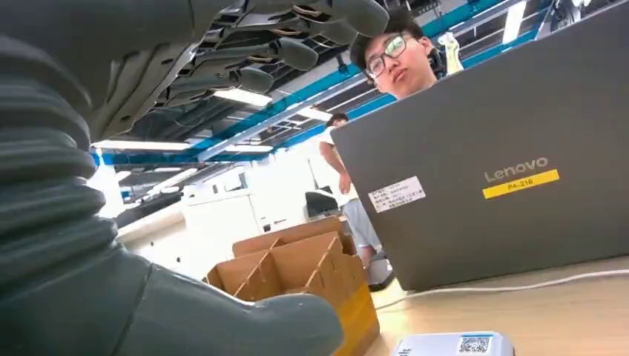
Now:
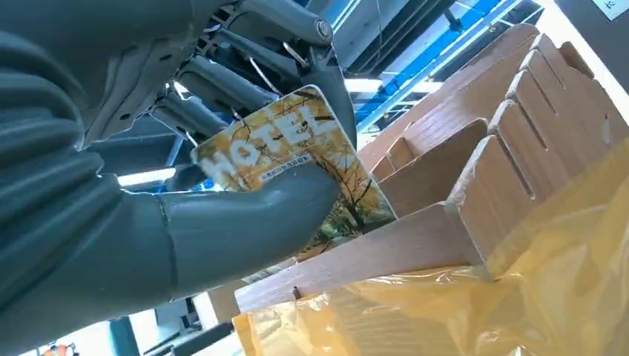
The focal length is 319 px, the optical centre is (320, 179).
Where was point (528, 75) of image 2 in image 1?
[316, 273]
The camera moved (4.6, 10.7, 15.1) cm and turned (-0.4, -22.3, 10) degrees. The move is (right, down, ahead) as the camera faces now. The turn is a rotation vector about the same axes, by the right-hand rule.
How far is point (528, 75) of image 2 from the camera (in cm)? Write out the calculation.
Same point in image 1: (316, 273)
Lens distortion: small
Corrected for the turn = (316, 273) rotated by (0.4, 22.3, -10) degrees = (464, 266)
Disparity in y = 266 − 75 = 191 px
Pixels from centre = 266 − 179 = 87 px
Depth = (focal length × move down − pixels from centre × move ahead) ÷ disparity = (319 × 10.7 − 87 × 15.1) ÷ 191 = (3413.3 − 1313.7) ÷ 191 = 2099.6 ÷ 191 = 11.0 cm
